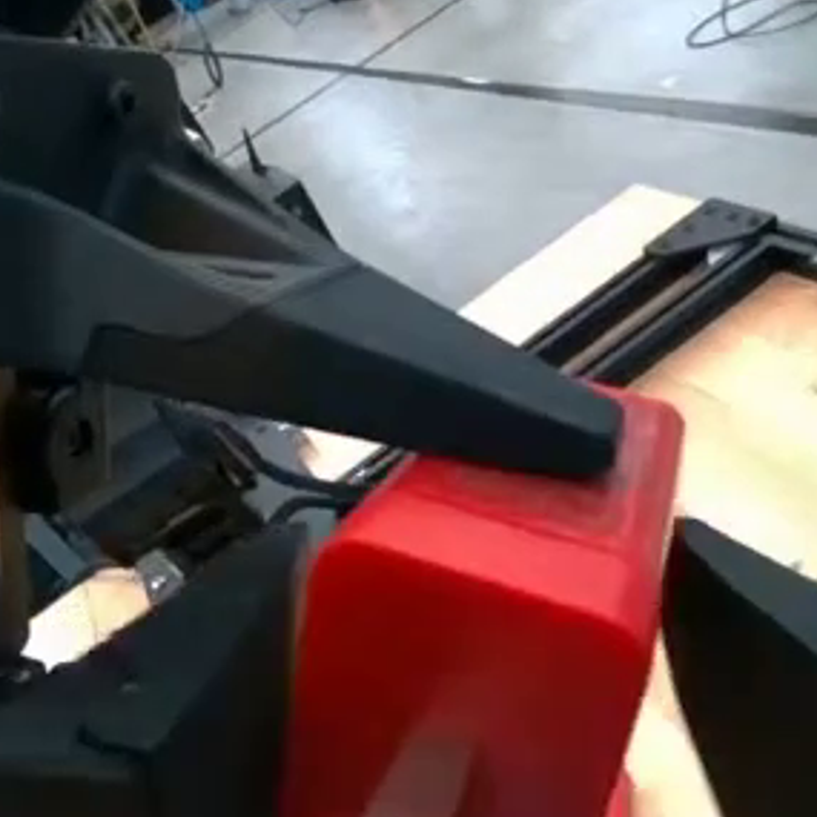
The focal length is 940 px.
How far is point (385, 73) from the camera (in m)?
4.56
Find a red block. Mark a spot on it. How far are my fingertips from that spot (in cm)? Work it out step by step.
Where the fingertips would meet: at (496, 562), depth ≈ 10.9 cm
Red block: at (483, 583), depth ≈ 7.2 cm
Forward = object depth - fingertip depth = 7.2 - 10.9 = -3.7 cm
Right of the fingertips ≈ -0.5 cm
Down from the fingertips ≈ -0.5 cm
Total distance = sqrt(forward^2 + right^2 + down^2) = sqrt((-3.7)^2 + (-0.5)^2 + (-0.5)^2) = 3.8 cm
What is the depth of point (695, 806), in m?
0.34
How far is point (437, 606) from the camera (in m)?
0.07
